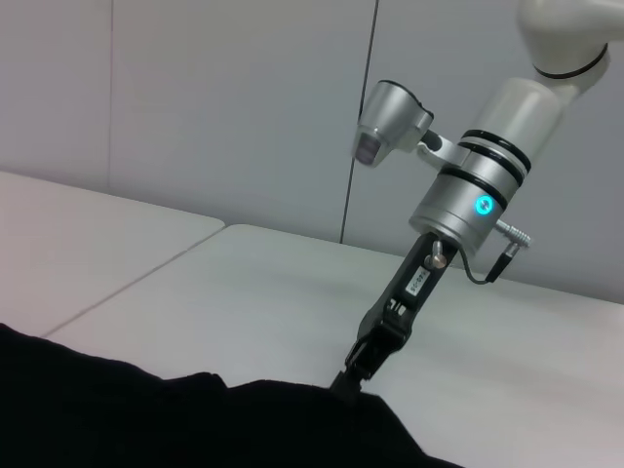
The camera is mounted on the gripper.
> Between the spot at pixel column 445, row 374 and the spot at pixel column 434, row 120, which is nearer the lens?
The spot at pixel column 445, row 374, I think.
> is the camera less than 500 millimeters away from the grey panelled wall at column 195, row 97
No
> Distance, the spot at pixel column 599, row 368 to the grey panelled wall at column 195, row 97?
Roughly 626 millimeters.
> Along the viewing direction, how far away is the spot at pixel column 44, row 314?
Roughly 548 millimeters from the viewpoint.
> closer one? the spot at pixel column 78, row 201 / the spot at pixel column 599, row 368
The spot at pixel column 599, row 368 is the nearer one.
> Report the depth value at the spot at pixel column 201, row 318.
Estimated at 578 millimeters.
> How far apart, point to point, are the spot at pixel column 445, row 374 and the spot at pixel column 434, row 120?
Approximately 393 millimeters.
